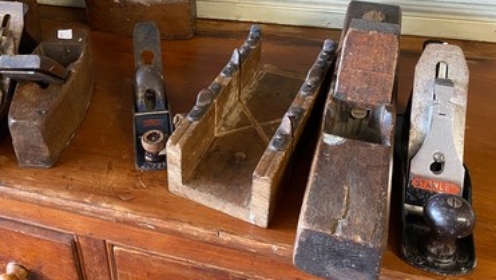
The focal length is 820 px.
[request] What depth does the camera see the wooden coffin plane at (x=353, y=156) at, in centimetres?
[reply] About 77.1 centimetres.
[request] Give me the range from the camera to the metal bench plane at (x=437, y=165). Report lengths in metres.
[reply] Close to 0.789 metres.
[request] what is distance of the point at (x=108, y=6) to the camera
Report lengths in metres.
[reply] Close to 1.130 metres.
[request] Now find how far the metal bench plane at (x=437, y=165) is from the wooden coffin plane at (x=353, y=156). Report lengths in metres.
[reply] Close to 0.088 metres.
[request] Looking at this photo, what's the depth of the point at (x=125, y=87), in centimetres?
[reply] Roughly 104.7 centimetres.
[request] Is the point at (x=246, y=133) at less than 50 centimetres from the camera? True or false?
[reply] False
